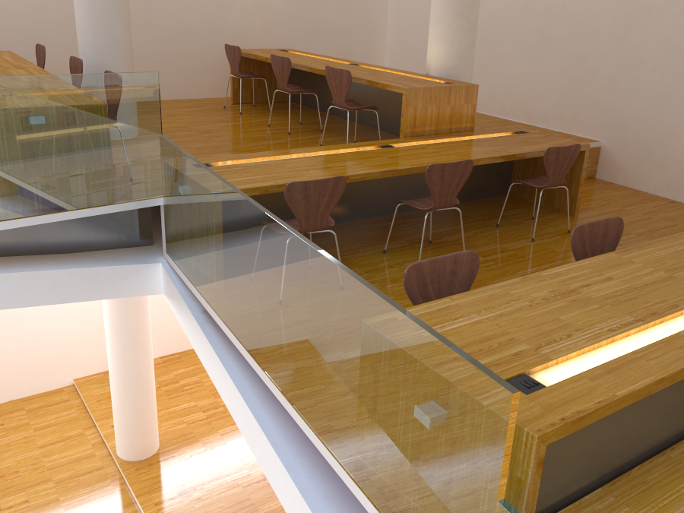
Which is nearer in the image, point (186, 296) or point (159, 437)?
point (186, 296)

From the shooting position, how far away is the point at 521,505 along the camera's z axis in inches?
71.5

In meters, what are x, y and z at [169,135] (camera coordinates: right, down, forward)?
(-1.54, -1.07, 6.02)

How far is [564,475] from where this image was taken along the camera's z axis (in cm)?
190

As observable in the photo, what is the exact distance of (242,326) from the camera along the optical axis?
3.28 meters

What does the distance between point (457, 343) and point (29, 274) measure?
2783 millimetres

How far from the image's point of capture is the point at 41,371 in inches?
318

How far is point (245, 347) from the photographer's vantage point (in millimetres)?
3288

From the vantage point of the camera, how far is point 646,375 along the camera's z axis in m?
2.02

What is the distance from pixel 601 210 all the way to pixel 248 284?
3.75 metres

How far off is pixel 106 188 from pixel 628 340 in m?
3.05

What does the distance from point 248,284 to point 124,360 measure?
12.8 ft

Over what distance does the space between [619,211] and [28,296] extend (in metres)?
4.58

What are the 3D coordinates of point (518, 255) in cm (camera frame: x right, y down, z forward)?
(122, -1, 462)

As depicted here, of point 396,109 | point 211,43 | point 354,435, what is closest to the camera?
point 354,435

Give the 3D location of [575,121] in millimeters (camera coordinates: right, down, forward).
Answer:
(2406, -1385, 6854)

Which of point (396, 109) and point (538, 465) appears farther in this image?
point (396, 109)

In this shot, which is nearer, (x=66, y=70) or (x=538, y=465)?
(x=538, y=465)

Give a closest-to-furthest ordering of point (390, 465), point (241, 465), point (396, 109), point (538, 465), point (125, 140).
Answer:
1. point (538, 465)
2. point (390, 465)
3. point (125, 140)
4. point (396, 109)
5. point (241, 465)

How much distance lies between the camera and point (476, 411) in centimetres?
173

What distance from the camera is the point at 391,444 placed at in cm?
216

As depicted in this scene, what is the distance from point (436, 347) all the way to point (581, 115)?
5649mm

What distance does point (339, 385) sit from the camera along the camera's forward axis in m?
2.43
